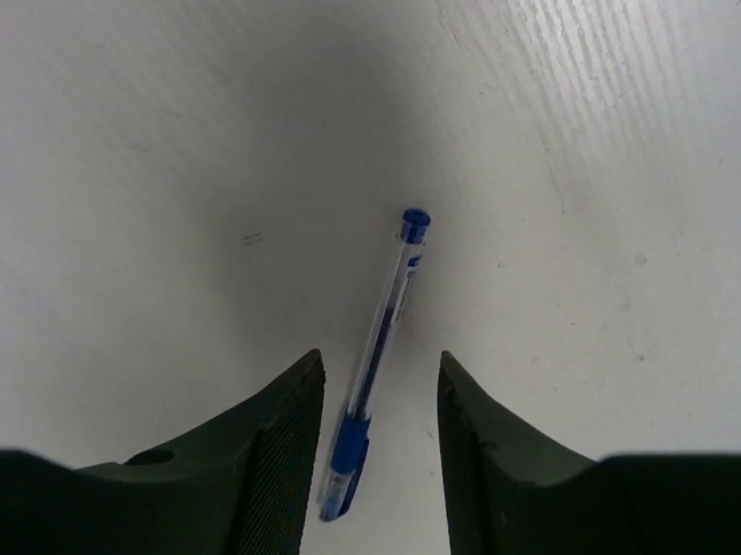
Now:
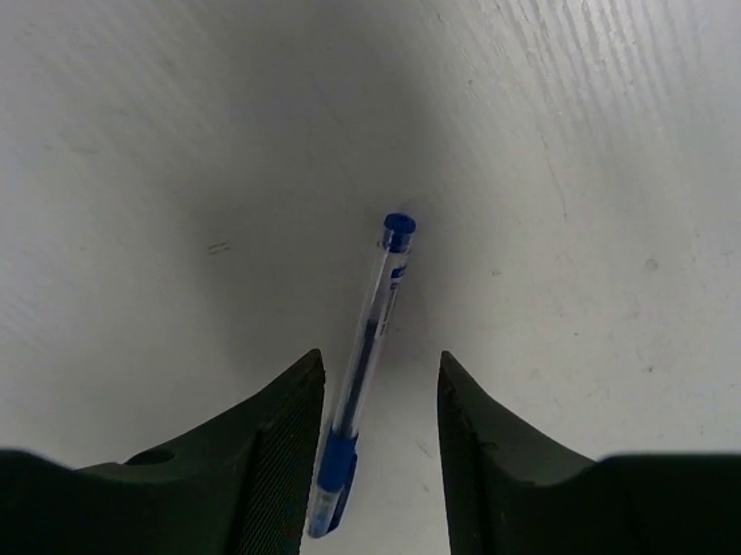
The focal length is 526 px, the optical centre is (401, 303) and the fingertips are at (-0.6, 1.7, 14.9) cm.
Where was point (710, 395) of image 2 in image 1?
[697, 384]
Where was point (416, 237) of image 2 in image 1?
[430, 230]
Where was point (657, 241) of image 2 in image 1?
[645, 238]
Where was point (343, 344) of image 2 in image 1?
[360, 329]
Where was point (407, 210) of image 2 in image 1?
[423, 206]
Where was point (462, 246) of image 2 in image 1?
[470, 240]
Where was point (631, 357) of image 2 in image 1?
[623, 347]
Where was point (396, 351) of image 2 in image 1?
[408, 339]
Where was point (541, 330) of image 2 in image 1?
[540, 320]
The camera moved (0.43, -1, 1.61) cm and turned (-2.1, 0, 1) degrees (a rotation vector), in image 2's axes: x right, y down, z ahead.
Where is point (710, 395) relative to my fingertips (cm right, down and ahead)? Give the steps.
Match in image 1: (697, 384)
Lens distortion: small
With the camera's turn undone = (697, 384) rotated by (2.1, 0, -1) degrees = (697, 359)
Parallax in y = 359 - 395 = -36 px
Pixels from centre = 359 - 303 = 56 px
Depth = (focal length × move down - pixels from centre × move ahead) / parallax = (526 × (-1) - 56 × 1.61) / (-36) = (-526 - 90.16) / (-36) = -616.16 / (-36) = 17.1 cm
Right of the camera ≈ 10.2 cm
Down from the camera ≈ 3.0 cm
Offset = (right, down, depth) - fingertips = (10.2, 3.0, 17.1) - (-0.6, 1.7, 14.9) = (10.8, 1.3, 2.2) cm
Between the fingers? no
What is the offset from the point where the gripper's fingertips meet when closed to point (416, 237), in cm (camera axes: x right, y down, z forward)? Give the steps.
Match in image 1: (430, 230)
Lens distortion: small
With the camera's turn undone = (430, 230) rotated by (2.1, 0, -1) degrees = (429, 210)
Parallax in y = 210 - 237 = -27 px
Pixels from centre = 210 - 303 = -93 px
Depth = (focal length × move down - pixels from centre × move ahead) / parallax = (526 × (-1) - (-93) × 1.61) / (-27) = (-526 - (-149.73)) / (-27) = -376.27 / (-27) = 13.9 cm
Right of the camera = (x - centre x) × depth / focal length = (416 - 401) × 13.9 / 526 = 0.4 cm
Down from the camera = (y - centre y) × depth / focal length = (237 - 303) × 13.9 / 526 = -1.7 cm
Offset = (right, down, depth) - fingertips = (0.4, -1.7, 13.9) - (-0.6, 1.7, 14.9) = (1.0, -3.4, -1.0) cm
Between the fingers? no
